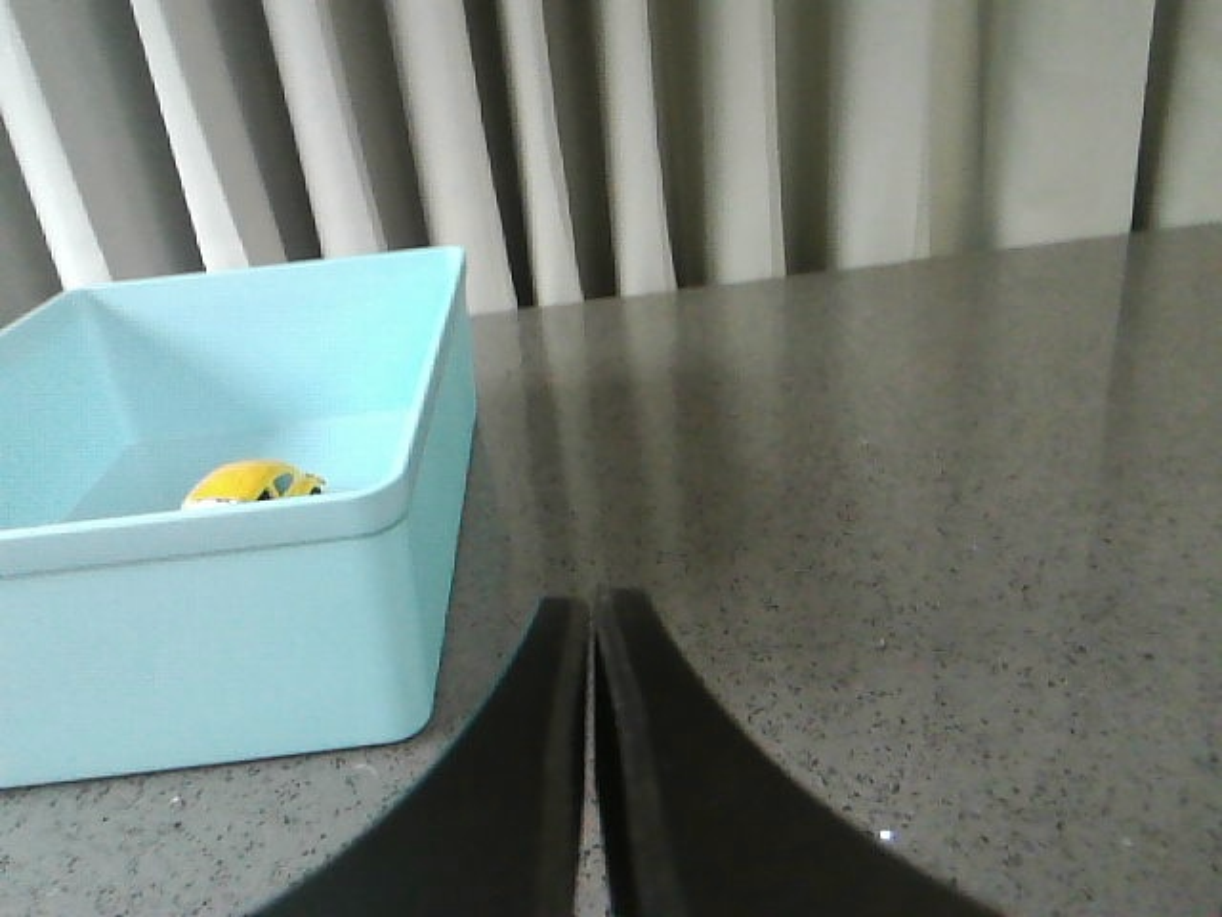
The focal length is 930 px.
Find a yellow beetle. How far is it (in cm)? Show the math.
Pixel: (252, 478)
Edge pixels: (195, 486), (313, 474)
Size in pixels = √((313 − 195)² + (486 − 474)²) = 119 px
Real size ≈ 5.8 cm
Distance from the camera = focal length × real size / size in pixels = 930 × 5.8 / 119 = 45.3 cm
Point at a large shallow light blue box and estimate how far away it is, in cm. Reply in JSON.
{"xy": [172, 639], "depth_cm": 29.6}
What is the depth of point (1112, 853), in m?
0.262
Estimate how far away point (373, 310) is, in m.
0.572
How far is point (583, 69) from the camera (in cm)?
72.4
